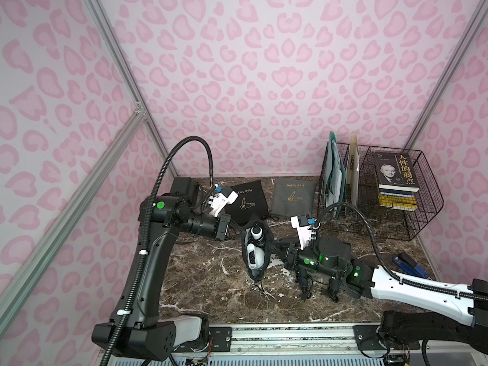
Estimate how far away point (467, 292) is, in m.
0.437
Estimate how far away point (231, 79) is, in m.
0.903
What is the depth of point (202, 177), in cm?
124.2
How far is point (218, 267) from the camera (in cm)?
91.3
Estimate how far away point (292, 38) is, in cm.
79.7
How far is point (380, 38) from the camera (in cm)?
79.6
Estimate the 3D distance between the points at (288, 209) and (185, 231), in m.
0.617
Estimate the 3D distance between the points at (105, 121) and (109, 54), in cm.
23.3
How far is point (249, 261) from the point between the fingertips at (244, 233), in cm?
8.7
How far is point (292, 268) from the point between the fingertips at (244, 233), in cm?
16.4
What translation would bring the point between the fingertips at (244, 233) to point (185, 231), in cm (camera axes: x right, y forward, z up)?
-12.8, -10.1, 2.2
